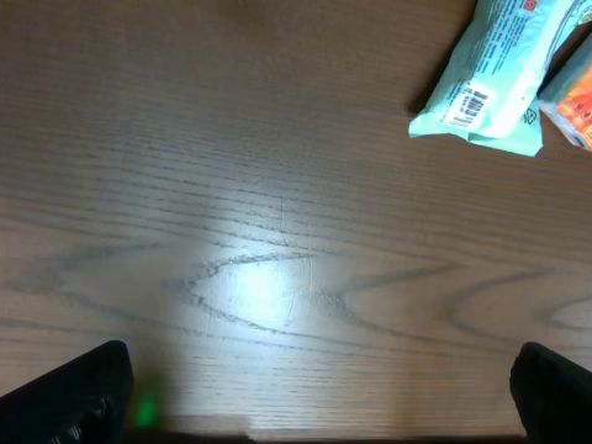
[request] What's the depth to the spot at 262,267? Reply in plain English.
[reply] Seen from the camera, the spot at 262,267 lies at a depth of 28.9 centimeters.
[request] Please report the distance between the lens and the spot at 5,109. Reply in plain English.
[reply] Seen from the camera, the spot at 5,109 lies at a depth of 22.9 centimeters.
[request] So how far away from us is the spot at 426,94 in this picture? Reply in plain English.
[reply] The z-distance from the camera to the spot at 426,94 is 25.0 centimeters.
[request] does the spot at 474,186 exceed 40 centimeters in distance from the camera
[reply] no
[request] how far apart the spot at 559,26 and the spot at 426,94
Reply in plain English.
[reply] The straight-line distance between the spot at 559,26 and the spot at 426,94 is 7.7 centimeters.
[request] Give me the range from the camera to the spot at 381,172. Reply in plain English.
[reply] In camera coordinates, the spot at 381,172 has a depth of 26.8 centimeters.
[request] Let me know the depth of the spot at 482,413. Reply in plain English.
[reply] The camera sees the spot at 482,413 at a depth of 38.5 centimeters.
